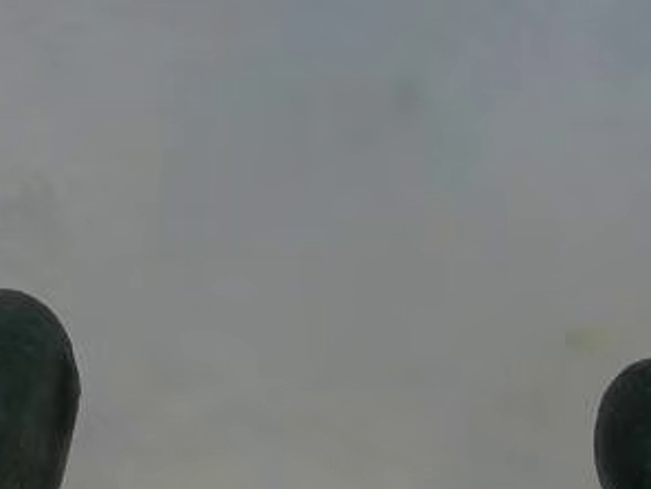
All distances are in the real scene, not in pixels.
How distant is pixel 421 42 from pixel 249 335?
0.135 m

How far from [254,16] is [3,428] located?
25.0 cm

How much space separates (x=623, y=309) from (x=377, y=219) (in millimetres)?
128

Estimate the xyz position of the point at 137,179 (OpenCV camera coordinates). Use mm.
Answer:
(-68, -23, 328)

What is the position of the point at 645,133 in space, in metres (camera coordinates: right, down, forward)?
(0.125, -0.043, 0.362)

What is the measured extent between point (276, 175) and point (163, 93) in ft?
0.170

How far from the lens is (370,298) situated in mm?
375

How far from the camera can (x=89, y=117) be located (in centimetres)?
31.3

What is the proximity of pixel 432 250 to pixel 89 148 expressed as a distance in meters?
0.141

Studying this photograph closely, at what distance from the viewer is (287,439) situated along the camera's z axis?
1.329ft

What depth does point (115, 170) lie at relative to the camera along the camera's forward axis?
325mm

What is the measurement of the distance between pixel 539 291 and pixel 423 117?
10.1 centimetres

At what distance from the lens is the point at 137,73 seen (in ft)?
1.015

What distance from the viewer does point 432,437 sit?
0.421 metres

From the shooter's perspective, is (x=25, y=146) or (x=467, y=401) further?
(x=467, y=401)

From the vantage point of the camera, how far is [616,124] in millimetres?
358

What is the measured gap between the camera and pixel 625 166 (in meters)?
0.368

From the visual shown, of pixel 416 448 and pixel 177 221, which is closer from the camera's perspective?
pixel 177 221

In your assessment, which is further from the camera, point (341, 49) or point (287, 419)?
point (287, 419)

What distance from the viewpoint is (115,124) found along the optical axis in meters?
0.316

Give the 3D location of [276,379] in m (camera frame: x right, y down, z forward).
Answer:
(-0.021, 0.059, 0.386)
